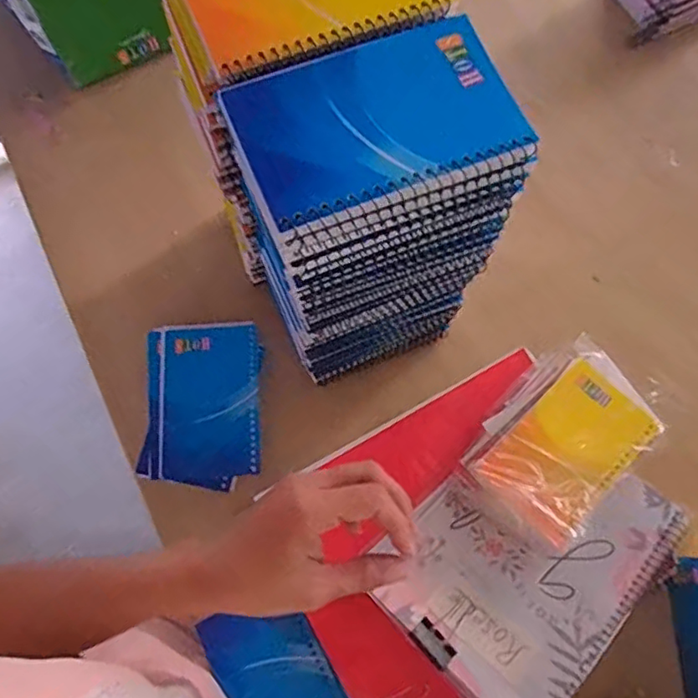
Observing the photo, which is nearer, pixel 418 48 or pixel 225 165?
pixel 418 48

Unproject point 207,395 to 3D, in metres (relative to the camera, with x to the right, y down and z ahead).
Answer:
(-0.121, 0.040, 0.502)

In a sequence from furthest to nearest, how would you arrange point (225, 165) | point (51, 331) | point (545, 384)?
point (51, 331) > point (545, 384) > point (225, 165)

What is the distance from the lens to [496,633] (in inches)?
16.98

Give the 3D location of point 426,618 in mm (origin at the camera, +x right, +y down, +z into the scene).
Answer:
(57, 197, 429)

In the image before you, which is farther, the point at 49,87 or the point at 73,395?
the point at 73,395

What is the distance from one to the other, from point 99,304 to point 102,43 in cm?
25.8

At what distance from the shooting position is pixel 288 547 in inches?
12.17

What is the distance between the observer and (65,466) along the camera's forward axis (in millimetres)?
1367

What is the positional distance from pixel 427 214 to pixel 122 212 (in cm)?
37.7

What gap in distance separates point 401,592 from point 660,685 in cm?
22.4

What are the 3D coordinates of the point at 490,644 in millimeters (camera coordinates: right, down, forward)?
(103, 215, 427)

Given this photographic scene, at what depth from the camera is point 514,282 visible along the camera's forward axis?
56.4 cm

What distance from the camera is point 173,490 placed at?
1.588 ft

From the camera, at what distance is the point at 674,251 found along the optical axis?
559 mm

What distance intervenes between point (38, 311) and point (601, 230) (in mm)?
1269

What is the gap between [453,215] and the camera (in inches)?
12.23

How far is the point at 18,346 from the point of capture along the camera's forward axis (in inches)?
54.31

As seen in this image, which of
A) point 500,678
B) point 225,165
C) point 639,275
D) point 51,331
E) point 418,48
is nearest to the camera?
point 418,48

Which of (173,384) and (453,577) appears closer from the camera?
(453,577)

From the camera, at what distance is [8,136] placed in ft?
1.964

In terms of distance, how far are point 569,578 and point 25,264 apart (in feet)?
4.502

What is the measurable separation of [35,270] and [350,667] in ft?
4.123
